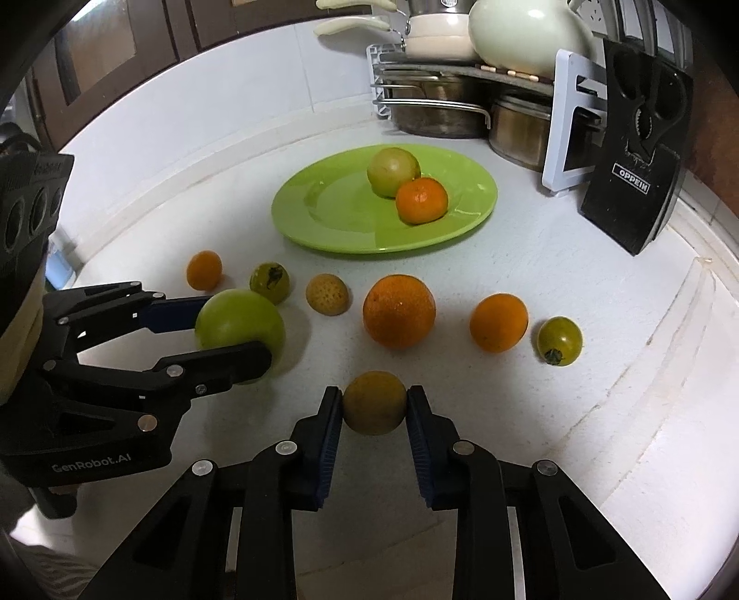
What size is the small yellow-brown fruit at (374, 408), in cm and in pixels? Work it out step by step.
Real size ~ 2.6 cm
Edges: (374, 370), (374, 435)
Size in the image = 435 - 370 = 65 px
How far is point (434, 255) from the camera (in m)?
0.21
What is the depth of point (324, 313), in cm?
17.8
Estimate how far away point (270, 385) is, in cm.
15.9
